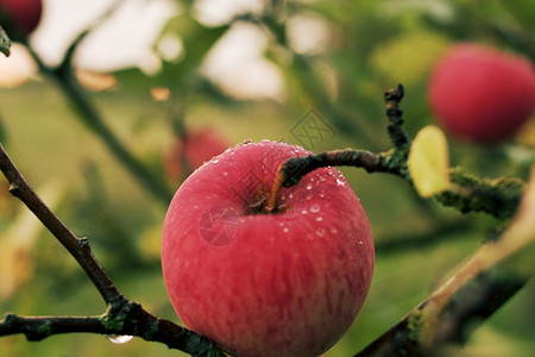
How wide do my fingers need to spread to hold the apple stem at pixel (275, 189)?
about 3 mm
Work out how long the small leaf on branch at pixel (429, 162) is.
about 22 mm
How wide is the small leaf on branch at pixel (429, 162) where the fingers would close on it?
about 12 mm
